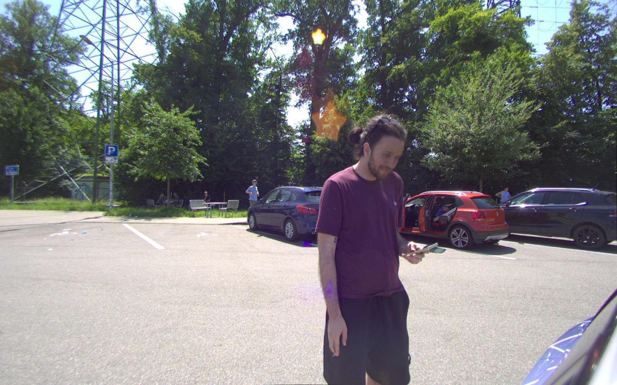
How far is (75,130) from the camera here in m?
61.9

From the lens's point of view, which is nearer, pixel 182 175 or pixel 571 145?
pixel 182 175

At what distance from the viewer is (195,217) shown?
1596cm

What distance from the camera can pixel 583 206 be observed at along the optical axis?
8529 millimetres

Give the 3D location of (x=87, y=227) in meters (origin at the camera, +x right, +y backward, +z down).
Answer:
(-8.18, -12.03, 1.41)

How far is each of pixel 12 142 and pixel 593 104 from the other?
46282 millimetres

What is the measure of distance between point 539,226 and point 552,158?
13.7 metres

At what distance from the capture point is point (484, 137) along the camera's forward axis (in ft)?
55.0

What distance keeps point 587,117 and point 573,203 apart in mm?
16853

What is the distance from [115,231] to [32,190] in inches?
1504

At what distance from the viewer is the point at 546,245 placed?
868 centimetres

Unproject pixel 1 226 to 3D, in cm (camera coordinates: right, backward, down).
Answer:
(-1158, -1218, 139)

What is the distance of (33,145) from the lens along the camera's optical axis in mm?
26774

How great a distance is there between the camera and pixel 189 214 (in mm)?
17813

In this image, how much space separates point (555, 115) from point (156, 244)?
24.9m

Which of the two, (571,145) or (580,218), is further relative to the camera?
(571,145)

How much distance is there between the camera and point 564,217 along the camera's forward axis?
8.82m

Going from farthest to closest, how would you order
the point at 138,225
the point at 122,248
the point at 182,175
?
the point at 182,175 → the point at 138,225 → the point at 122,248

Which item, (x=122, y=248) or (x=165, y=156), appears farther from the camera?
(x=165, y=156)

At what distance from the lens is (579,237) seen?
859cm

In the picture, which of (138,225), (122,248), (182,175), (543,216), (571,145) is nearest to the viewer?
(122,248)

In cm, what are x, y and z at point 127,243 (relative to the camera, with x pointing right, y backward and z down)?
(-472, -850, 142)

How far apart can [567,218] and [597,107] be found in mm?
20395
